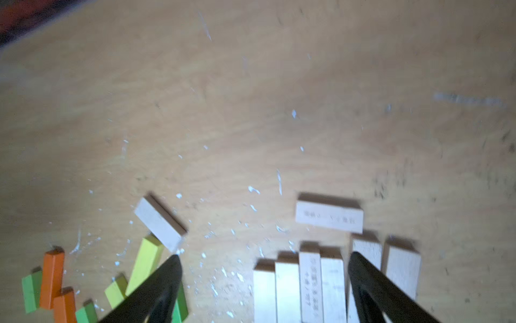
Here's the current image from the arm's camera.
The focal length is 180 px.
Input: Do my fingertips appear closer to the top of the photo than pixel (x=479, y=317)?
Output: Yes.
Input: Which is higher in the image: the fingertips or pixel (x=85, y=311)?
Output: In the image, the fingertips appear higher than pixel (x=85, y=311).
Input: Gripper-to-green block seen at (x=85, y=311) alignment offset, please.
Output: To center the green block seen at (x=85, y=311) on the tool axis, the gripper moves 28.9 centimeters to the left and 25.2 centimeters down.
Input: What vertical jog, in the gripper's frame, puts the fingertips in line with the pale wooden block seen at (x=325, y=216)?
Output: The TCP, moving up or down in the gripper's own frame to center on the pale wooden block seen at (x=325, y=216), needs to go 5.7 centimeters down.
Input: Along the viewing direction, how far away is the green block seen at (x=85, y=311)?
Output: The green block seen at (x=85, y=311) is at a depth of 29.7 centimeters.
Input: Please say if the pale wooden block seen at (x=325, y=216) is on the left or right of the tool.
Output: Aligning the TCP with the pale wooden block seen at (x=325, y=216) requires a shift to the right.
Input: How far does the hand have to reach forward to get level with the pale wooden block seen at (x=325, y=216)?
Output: Depth-wise, along the approach, the pale wooden block seen at (x=325, y=216) lies in front of the fingers by 9.7 centimeters.
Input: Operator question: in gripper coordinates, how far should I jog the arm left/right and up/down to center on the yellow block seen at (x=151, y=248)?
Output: Aligning the claw with the yellow block seen at (x=151, y=248) in the gripper's frame takes 16.2 centimeters to the left and 14.1 centimeters down.
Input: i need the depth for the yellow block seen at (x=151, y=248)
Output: Seen from the camera, the yellow block seen at (x=151, y=248) lies at a depth of 26.9 centimeters.
